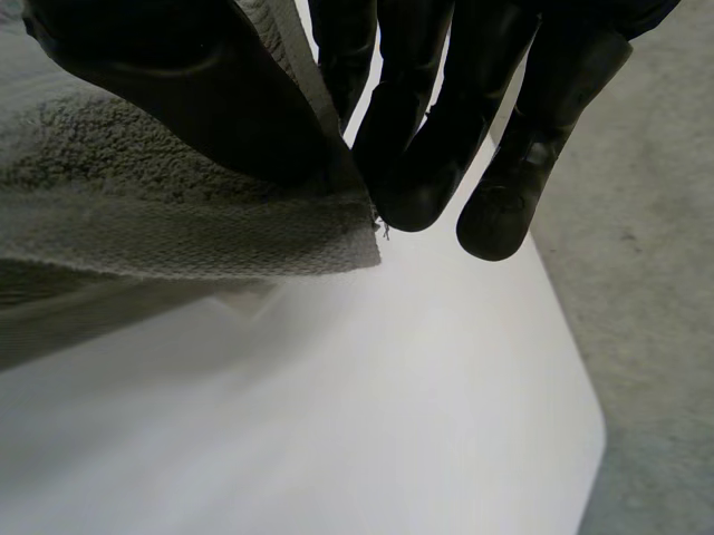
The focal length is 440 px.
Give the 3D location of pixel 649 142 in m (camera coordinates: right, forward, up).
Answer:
(0.340, 0.498, 0.140)

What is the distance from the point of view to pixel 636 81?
0.493m

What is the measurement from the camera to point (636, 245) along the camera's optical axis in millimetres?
532

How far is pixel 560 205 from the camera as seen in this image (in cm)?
57.8

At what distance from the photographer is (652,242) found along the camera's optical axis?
52.0cm

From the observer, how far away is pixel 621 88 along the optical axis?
50.4 centimetres

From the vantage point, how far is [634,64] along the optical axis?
492 mm

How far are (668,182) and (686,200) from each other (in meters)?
0.027

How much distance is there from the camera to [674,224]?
502 millimetres

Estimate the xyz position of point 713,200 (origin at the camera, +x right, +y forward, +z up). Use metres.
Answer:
(0.393, 0.474, 0.070)

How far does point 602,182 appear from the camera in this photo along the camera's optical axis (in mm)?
539

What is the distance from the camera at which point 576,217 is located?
56.9 cm

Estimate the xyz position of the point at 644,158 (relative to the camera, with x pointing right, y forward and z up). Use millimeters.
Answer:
(338, 505, 122)
